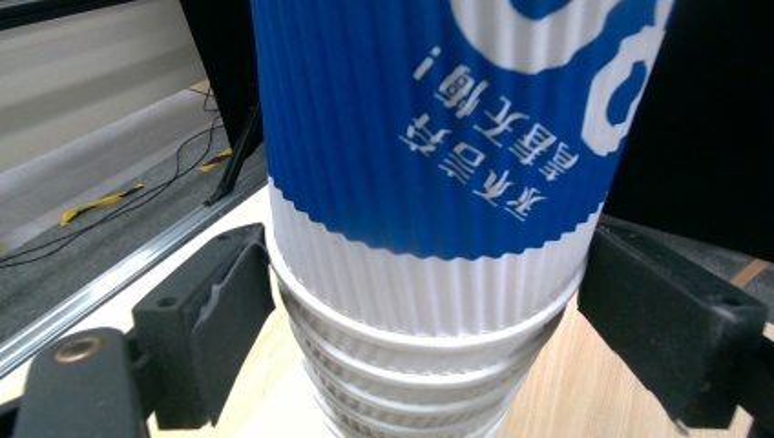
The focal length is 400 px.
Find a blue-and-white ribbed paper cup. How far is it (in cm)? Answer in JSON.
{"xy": [449, 104], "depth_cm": 4.8}
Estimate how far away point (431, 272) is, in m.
0.063
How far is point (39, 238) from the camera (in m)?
1.340
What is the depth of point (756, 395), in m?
0.061
